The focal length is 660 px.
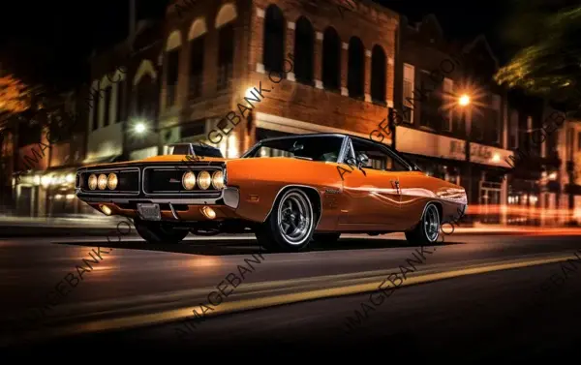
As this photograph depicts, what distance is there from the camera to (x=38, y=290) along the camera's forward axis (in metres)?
4.61

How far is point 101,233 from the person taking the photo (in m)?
13.1

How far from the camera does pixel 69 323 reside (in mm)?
3445

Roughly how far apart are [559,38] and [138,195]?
25.1 feet

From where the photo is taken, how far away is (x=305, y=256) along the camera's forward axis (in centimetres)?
764

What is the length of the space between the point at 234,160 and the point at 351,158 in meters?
2.22

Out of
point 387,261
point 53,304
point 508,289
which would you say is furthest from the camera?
point 387,261

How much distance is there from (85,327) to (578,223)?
1494 inches

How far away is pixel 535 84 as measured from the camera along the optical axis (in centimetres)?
1258

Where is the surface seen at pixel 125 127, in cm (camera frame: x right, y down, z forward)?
(-730, -244, 2920)

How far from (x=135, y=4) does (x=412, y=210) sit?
75.3ft

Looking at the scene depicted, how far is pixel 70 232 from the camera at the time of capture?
1256 cm

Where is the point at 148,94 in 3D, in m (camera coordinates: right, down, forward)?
(-6.14, -3.82, 28.61)

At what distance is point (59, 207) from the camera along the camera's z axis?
1271 inches

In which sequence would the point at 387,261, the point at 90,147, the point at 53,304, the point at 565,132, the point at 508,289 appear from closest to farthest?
the point at 53,304 < the point at 508,289 < the point at 387,261 < the point at 90,147 < the point at 565,132

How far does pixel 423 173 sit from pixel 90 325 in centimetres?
794

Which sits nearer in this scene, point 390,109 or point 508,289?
point 508,289

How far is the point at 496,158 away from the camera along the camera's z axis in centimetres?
3569

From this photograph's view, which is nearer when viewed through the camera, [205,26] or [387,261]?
[387,261]

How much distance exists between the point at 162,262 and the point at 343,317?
3.15 meters

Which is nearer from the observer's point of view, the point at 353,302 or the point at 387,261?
the point at 353,302

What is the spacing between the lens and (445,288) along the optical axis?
5.28m

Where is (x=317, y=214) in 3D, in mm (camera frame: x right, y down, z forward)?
(331, 397, 8203)
